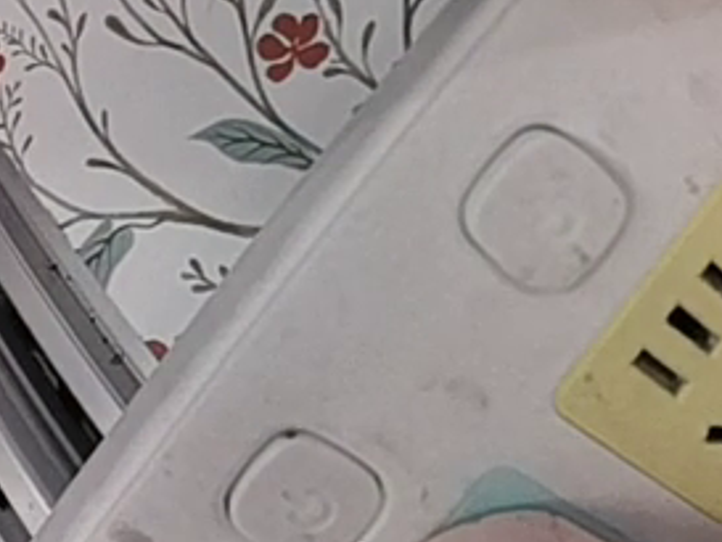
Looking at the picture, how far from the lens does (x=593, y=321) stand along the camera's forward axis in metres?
0.095

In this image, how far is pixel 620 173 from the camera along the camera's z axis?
91 mm

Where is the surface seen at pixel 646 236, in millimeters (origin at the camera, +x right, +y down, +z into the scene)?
(30, -3, 93)

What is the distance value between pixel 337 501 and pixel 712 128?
0.057 meters

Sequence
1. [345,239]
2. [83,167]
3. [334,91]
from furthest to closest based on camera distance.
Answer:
[83,167] > [334,91] > [345,239]

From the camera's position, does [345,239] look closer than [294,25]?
Yes

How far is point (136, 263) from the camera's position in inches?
7.39

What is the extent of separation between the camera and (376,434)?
94 mm

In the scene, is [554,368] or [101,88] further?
[101,88]

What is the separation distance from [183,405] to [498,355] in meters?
0.033

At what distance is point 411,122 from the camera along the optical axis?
0.289 feet

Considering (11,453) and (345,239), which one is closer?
(345,239)

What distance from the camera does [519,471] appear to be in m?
0.097

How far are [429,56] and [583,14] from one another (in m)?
0.016

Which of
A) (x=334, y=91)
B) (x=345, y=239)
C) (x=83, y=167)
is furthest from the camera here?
(x=83, y=167)

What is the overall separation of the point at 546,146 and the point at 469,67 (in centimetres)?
1.1

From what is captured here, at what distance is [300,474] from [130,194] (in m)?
0.113

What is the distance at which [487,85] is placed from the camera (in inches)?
3.46

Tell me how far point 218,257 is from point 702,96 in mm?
112

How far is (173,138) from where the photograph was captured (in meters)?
0.190

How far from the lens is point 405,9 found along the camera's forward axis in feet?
0.568

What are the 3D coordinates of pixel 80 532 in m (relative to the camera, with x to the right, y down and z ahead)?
(-0.031, 0.029, 0.094)

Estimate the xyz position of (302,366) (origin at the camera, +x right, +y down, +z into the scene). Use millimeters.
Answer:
(-6, 10, 92)
